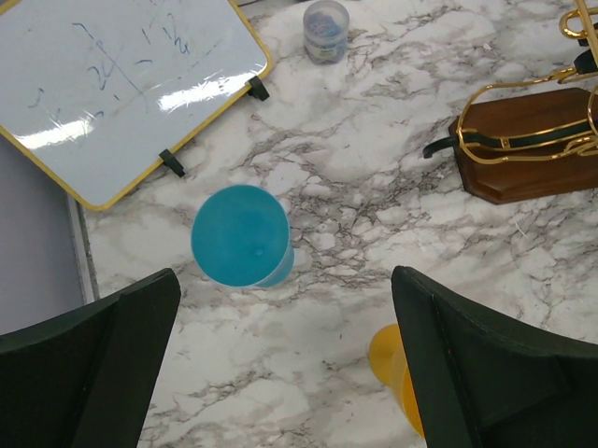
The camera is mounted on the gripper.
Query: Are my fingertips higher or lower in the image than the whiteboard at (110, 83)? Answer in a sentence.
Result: In the image, the fingertips appear lower than the whiteboard at (110, 83).
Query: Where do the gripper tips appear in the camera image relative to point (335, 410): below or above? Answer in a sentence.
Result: The gripper tips appear above point (335, 410) in the camera image.
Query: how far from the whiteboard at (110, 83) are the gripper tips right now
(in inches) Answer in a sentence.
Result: The straight-line distance between the gripper tips and the whiteboard at (110, 83) is 15.3 inches.
